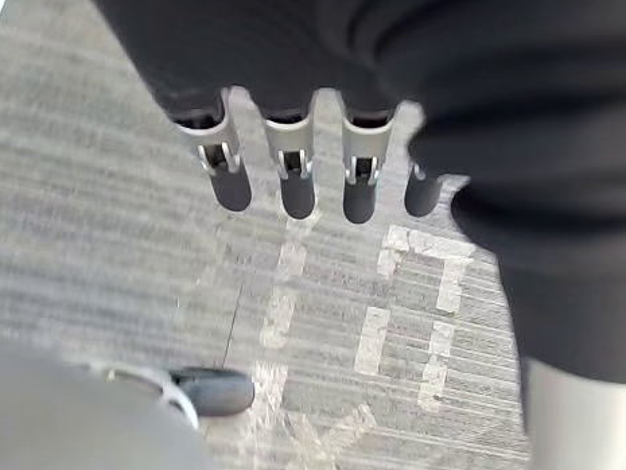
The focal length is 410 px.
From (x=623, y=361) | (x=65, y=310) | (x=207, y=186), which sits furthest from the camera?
(x=207, y=186)

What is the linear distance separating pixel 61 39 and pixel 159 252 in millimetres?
360

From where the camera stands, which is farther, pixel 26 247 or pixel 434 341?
pixel 434 341

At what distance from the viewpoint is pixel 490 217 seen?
0.062m

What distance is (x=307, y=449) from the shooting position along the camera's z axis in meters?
0.613

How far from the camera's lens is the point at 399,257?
70.8 cm

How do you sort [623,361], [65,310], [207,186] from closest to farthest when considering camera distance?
[623,361], [65,310], [207,186]

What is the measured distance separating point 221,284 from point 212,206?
0.412ft

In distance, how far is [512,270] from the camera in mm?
61

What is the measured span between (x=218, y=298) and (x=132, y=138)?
0.279m

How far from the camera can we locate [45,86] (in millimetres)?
665

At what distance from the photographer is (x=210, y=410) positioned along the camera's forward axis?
59.2cm

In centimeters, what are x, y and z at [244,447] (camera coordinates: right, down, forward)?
(-10.2, 31.7, 60.2)

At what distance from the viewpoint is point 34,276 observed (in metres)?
0.598

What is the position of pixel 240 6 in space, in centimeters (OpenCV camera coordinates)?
(-1.2, -3.9, 7.5)

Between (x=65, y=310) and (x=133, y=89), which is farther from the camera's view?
(x=133, y=89)

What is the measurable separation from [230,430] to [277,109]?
598 millimetres

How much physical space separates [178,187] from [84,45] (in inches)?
10.27

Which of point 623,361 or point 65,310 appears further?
point 65,310

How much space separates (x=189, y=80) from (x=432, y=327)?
66.4cm

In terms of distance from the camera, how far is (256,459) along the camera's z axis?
1.969 feet

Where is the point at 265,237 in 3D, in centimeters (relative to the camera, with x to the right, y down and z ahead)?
(-7.5, 0.4, 67.9)

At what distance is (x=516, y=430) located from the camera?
662 mm
